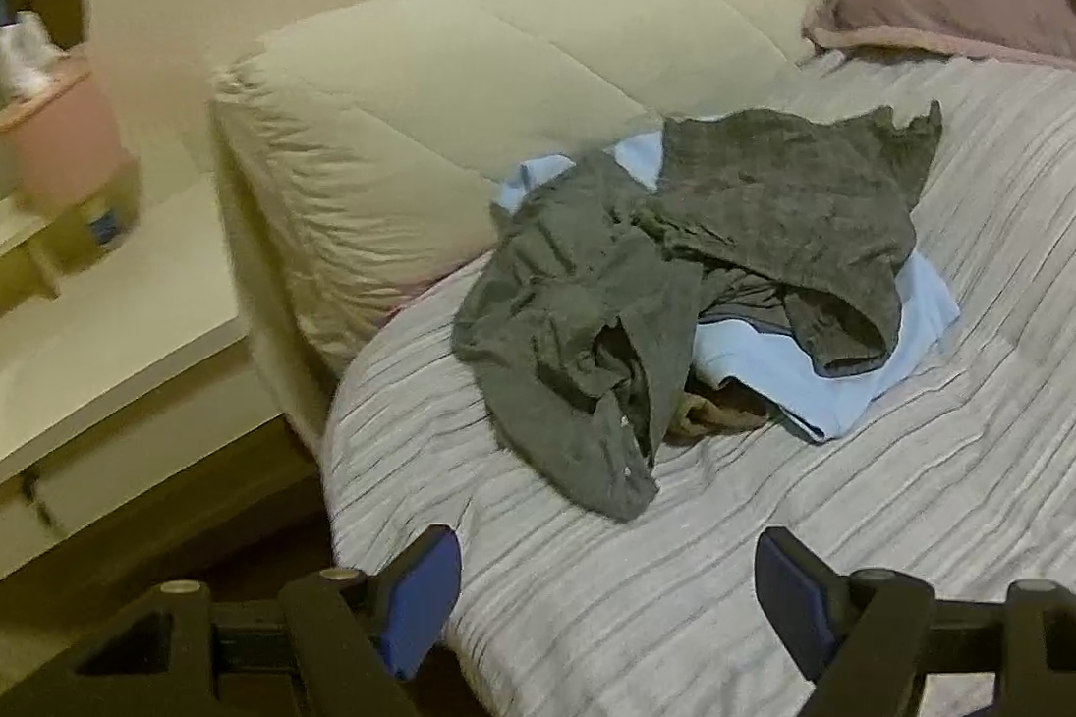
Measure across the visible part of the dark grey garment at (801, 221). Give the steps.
Physical span ≈ 24.0 cm
Endpoints: (658, 191), (914, 246)
Span in pixels = √((914 - 658)² + (246 - 191)²) = 262 px
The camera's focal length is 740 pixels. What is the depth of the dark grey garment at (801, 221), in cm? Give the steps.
Depth = focal length × physical span / span in pixels = 740 × 24.0 / 262 = 67.8 cm
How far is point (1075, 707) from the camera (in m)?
0.058
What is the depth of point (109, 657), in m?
0.068
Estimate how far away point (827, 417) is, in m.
0.532
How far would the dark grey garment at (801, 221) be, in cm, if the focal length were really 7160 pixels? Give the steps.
Depth = focal length × physical span / span in pixels = 7160 × 24.0 / 262 = 655.9 cm
